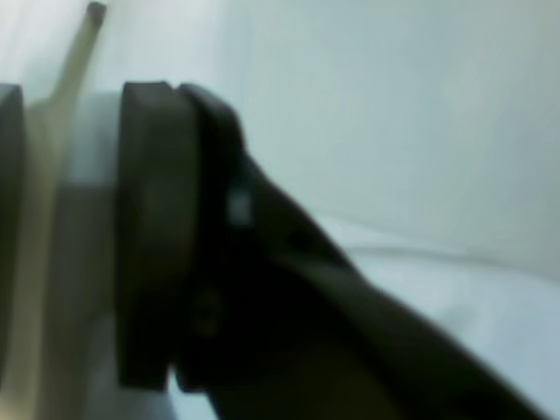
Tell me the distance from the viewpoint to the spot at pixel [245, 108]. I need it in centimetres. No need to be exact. It's about 17 cm away.
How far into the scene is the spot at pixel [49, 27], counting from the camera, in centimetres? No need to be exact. Roughly 13 cm.
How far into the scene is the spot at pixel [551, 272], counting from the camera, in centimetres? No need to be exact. Looks like 22 cm.
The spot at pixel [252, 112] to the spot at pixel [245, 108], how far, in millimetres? 2 mm
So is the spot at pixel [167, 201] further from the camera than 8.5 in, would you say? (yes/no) no
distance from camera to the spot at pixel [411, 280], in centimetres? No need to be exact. It's 19 cm away.
